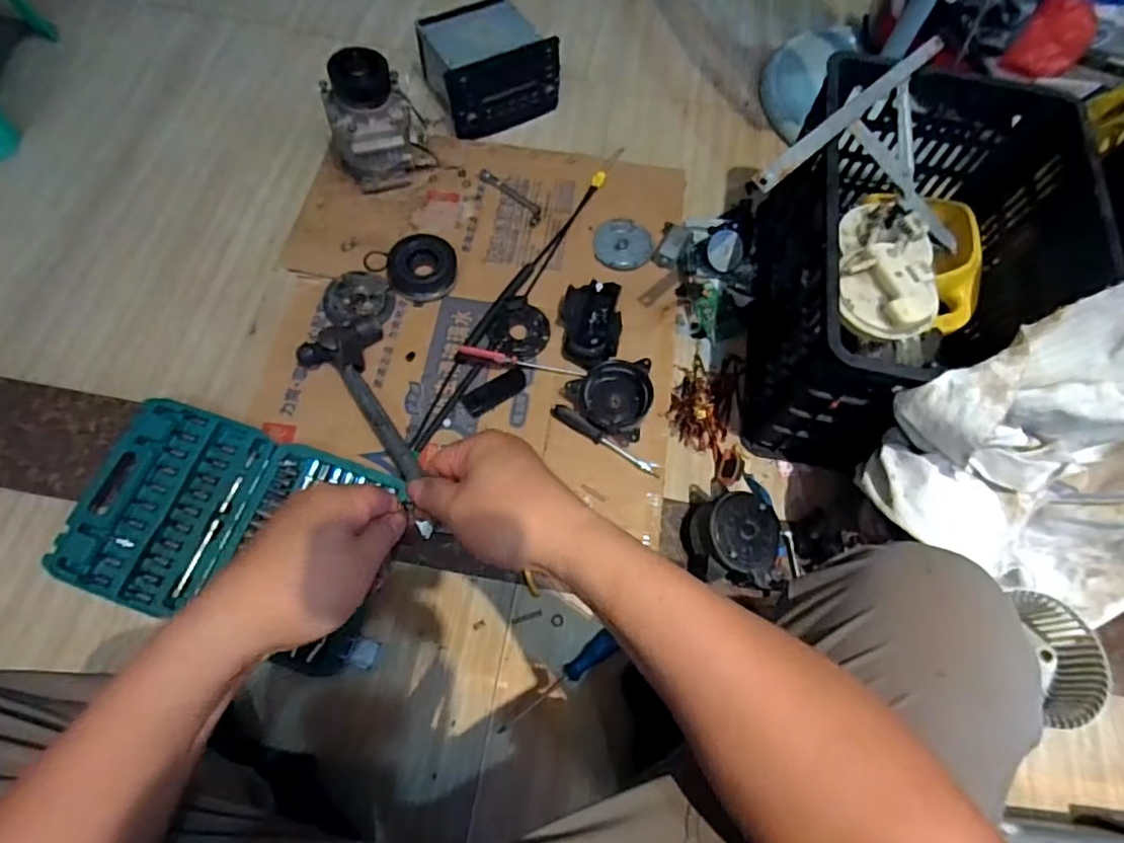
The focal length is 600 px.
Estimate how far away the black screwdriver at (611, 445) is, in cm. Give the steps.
Edges: (552, 407), (658, 474)
Actual span across the line of sight: about 17.4 cm
Span in pixels = sqrt((658 - 552)^2 + (474 - 407)^2) = 125 px
Depth = focal length * actual span / span in pixels = 600 * 17.4 / 125 = 83.5 cm
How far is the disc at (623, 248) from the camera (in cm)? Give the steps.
Edges: (592, 244), (654, 244)
Actual span across the line of sight: about 10.3 cm
Span in pixels = 654 - 592 = 62 px
Depth = focal length * actual span / span in pixels = 600 * 10.3 / 62 = 99.7 cm
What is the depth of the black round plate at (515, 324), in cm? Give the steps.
Edges: (539, 308), (504, 354)
Actual span across the line of sight: about 8.6 cm
Span in pixels = sqrt((539 - 504)^2 + (354 - 308)^2) = 58 px
Depth = focal length * actual span / span in pixels = 600 * 8.6 / 58 = 89.0 cm
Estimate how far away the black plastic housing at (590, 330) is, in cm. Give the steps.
Edges: (590, 281), (590, 368)
Actual span across the line of sight: about 12.8 cm
Span in pixels = 368 - 281 = 87 px
Depth = focal length * actual span / span in pixels = 600 * 12.8 / 87 = 88.3 cm
